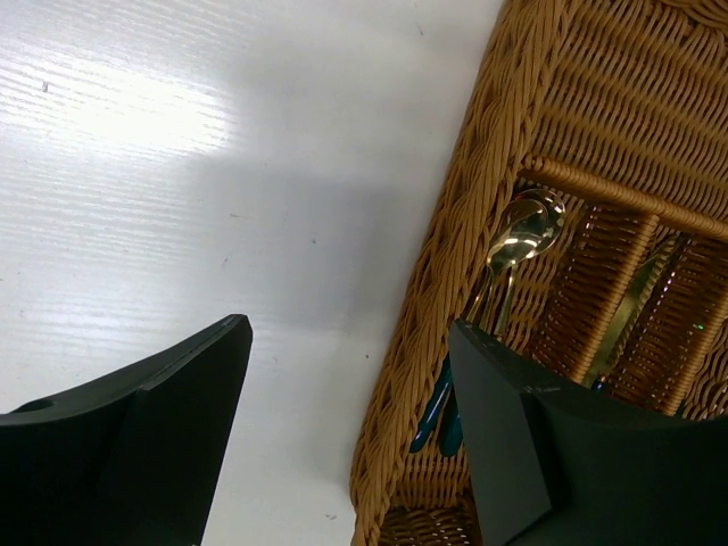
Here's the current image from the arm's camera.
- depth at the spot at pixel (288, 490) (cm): 31.3
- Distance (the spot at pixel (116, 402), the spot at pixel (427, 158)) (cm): 21.8
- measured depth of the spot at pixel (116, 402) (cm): 7.4
